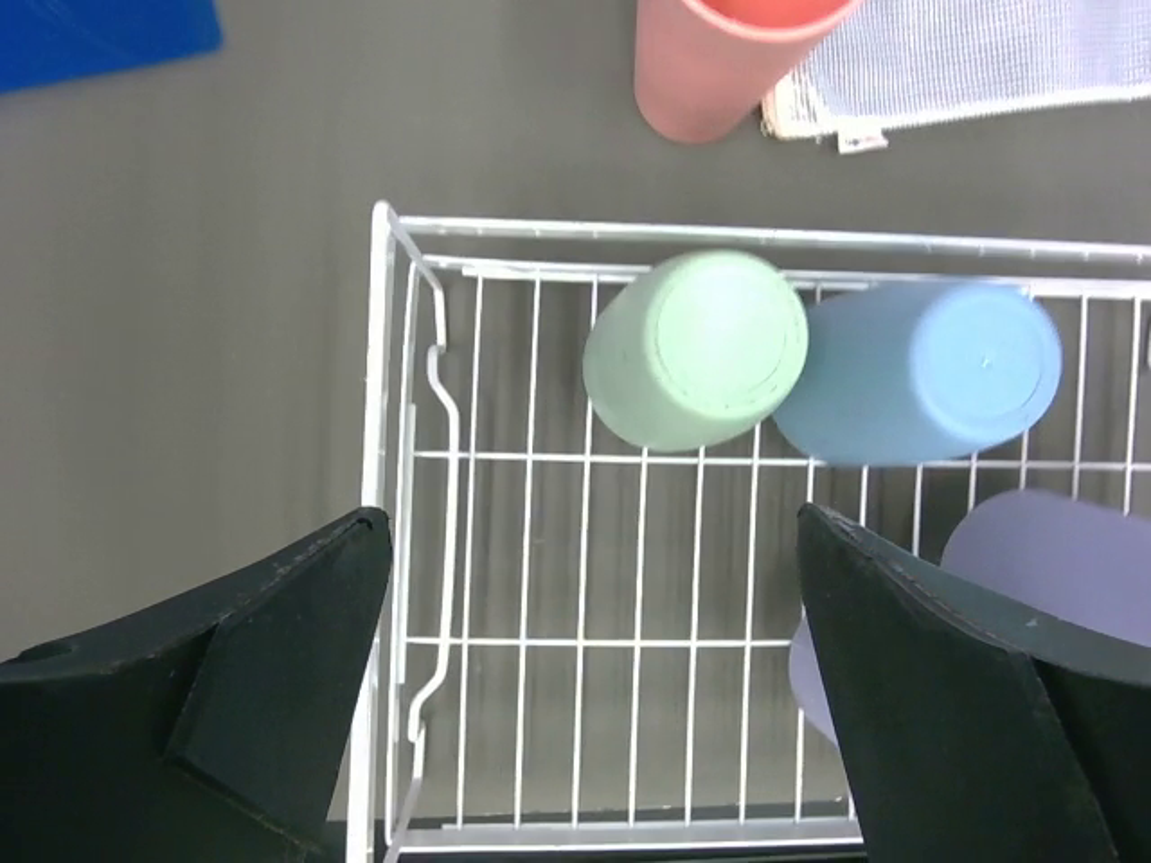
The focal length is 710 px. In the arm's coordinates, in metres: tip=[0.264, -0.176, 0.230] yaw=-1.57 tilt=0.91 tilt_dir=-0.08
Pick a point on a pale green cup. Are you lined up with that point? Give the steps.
Pale green cup: pixel (696, 351)
Spot straight below the gripper: (553, 484)
Offset right in the picture: about 0.038 m
Offset up in the picture: about 0.046 m
Picture right, in the arm's axes = (cos(yaw), sin(yaw)) = (cos(-1.57), sin(-1.57)) = (0.001, -1.000)
Picture up, in the arm's axes = (-sin(yaw), cos(yaw)) = (1.000, 0.001)
Move = offset right * picture right + offset up * picture up = 0.038 * (0.001, -1.000) + 0.046 * (1.000, 0.001) = (0.046, -0.038) m
New position = tip + move = (0.264, -0.176) + (0.046, -0.038) = (0.310, -0.214) m
Length of the move = sqrt(0.046^2 + (-0.038)^2) = 0.060 m
Lined up (within 0.02 m)? 0.060 >= 0.02, so no
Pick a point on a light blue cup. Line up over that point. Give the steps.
Light blue cup: pixel (925, 369)
Spot straight below the gripper: (553, 484)
Offset right in the picture: about 0.112 m
Offset up in the picture: about 0.042 m
Picture right, in the arm's axes = (cos(yaw), sin(yaw)) = (cos(-1.57), sin(-1.57)) = (0.001, -1.000)
Picture up, in the arm's axes = (-sin(yaw), cos(yaw)) = (1.000, 0.001)
Move = offset right * picture right + offset up * picture up = 0.112 * (0.001, -1.000) + 0.042 * (1.000, 0.001) = (0.042, -0.112) m
New position = tip + move = (0.264, -0.176) + (0.042, -0.112) = (0.306, -0.288) m
Length of the move = sqrt(0.042^2 + (-0.112)^2) = 0.120 m
Already lined up (within 0.02 m)? 0.120 >= 0.02, so no
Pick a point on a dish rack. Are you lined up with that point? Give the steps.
Dish rack: pixel (578, 691)
Spot straight below the gripper: (553, 484)
Offset right in the picture: about 0.013 m
Offset up in the picture: about -0.106 m
Picture right, in the arm's axes = (cos(yaw), sin(yaw)) = (cos(-1.57), sin(-1.57)) = (0.001, -1.000)
Picture up, in the arm's axes = (-sin(yaw), cos(yaw)) = (1.000, 0.001)
Move = offset right * picture right + offset up * picture up = 0.013 * (0.001, -1.000) + (-0.106) * (1.000, 0.001) = (-0.106, -0.013) m
New position = tip + move = (0.264, -0.176) + (-0.106, -0.013) = (0.158, -0.189) m
Length of the move = sqrt((-0.106)^2 + (-0.013)^2) = 0.107 m
Lined up (within 0.02 m)? 0.107 >= 0.02, so no
